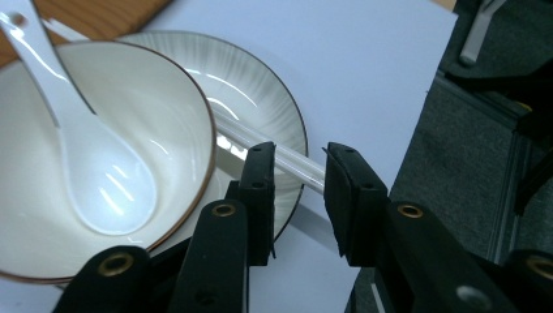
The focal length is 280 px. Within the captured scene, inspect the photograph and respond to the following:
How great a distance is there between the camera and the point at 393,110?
9.61 inches

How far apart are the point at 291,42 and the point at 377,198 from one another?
21.4 cm

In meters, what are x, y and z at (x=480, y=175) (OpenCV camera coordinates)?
(0.727, 0.068, 1.000)

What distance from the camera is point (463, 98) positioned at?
43.88 inches

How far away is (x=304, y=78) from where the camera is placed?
0.243m

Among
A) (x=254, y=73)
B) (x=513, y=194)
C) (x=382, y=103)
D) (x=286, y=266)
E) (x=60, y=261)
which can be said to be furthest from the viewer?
(x=513, y=194)

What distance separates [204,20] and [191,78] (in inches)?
5.56

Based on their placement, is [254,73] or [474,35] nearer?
[254,73]

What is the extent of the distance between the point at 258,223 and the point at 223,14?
237 millimetres

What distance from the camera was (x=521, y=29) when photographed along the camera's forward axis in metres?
1.328

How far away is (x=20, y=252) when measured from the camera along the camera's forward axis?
0.410 ft

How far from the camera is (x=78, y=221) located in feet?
0.504

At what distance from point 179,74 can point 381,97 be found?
175mm

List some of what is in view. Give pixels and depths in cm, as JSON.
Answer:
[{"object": "pale chopstick", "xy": [299, 167], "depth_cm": 17.5}, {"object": "white spoon", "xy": [98, 162], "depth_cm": 15.5}, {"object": "plate", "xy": [274, 111], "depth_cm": 20.2}, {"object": "bowl", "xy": [176, 103], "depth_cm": 16.2}]

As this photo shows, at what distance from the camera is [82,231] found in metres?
0.153

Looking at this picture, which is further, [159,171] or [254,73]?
[254,73]

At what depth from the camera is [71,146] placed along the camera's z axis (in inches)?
5.81

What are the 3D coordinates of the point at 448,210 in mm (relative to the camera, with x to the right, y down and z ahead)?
(566, 179, 928)
